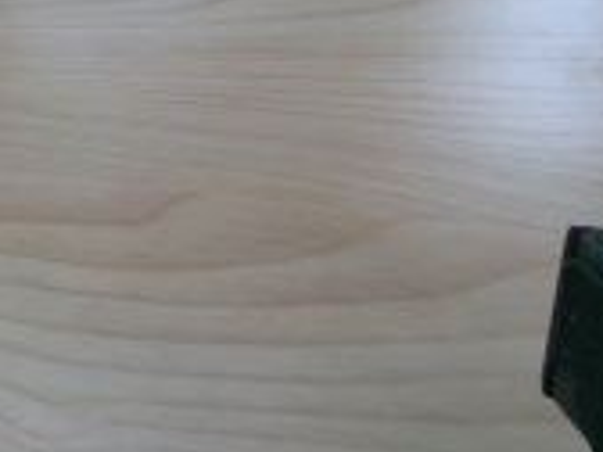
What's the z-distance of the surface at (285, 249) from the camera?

193mm

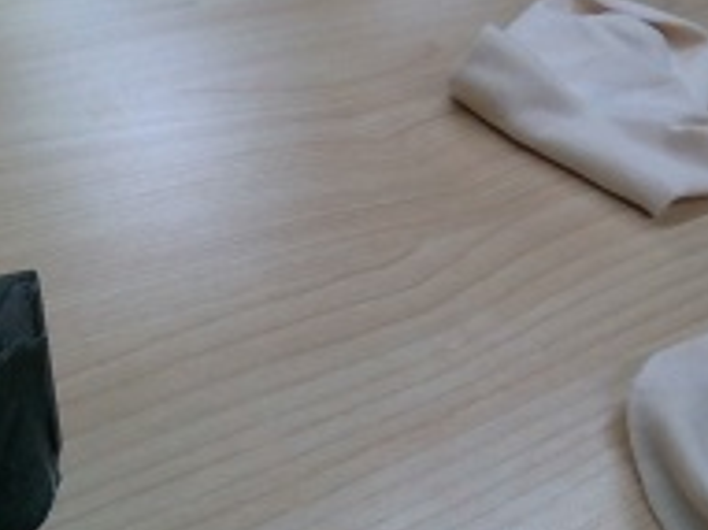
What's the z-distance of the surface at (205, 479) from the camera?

167mm

